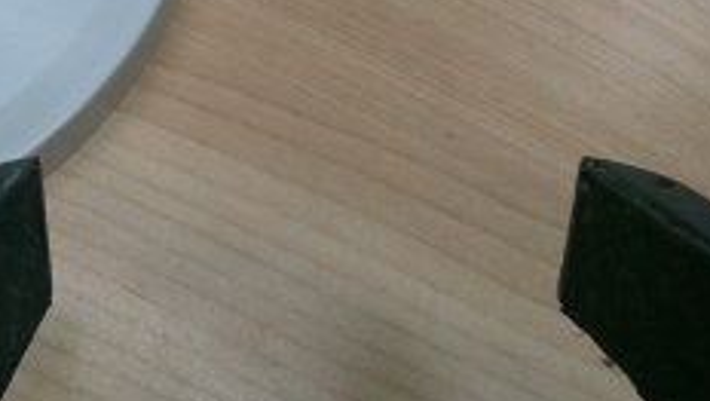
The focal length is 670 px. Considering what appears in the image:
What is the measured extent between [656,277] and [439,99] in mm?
81

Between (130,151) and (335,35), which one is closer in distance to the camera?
(130,151)

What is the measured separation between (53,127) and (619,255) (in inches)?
3.80

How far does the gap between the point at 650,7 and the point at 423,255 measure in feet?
0.339

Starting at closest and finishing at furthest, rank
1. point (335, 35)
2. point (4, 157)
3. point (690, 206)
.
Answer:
1. point (690, 206)
2. point (4, 157)
3. point (335, 35)

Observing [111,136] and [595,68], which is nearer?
[111,136]

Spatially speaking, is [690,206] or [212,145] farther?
[212,145]

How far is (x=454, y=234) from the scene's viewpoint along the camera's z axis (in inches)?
5.71

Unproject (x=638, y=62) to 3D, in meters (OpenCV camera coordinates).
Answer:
(0.071, -0.036, 0.180)

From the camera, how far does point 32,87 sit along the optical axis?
0.121 meters

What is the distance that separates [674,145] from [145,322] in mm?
130

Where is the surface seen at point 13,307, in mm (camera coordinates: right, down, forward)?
(-41, 13, 75)

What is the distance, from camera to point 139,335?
0.119m

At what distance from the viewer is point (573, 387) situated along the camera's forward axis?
0.455 feet

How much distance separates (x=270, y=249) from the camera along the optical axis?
5.22 inches

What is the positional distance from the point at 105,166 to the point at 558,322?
0.317ft

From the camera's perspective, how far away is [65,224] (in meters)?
0.123

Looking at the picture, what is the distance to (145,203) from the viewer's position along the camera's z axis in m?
0.129

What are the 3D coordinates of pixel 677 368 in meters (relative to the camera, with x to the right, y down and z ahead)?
(0.036, 0.019, 0.084)

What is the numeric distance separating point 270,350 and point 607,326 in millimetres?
58

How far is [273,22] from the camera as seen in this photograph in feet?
0.509

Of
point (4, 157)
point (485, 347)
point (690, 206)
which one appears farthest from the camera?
point (485, 347)

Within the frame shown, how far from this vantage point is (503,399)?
13.4 centimetres
